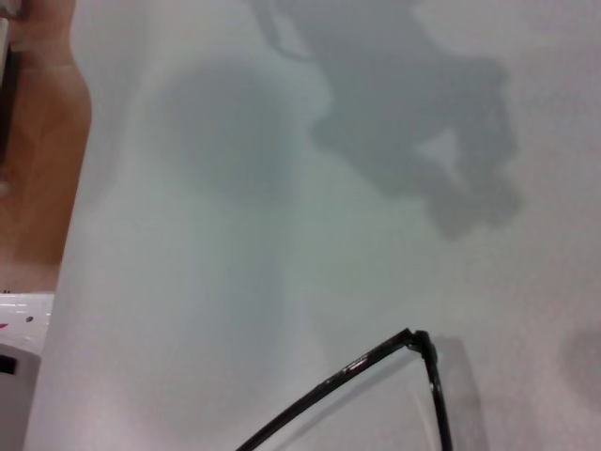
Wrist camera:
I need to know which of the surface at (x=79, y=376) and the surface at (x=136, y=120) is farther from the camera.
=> the surface at (x=136, y=120)
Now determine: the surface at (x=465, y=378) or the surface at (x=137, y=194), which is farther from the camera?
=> the surface at (x=137, y=194)
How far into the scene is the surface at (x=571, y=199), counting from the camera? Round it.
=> 22 cm
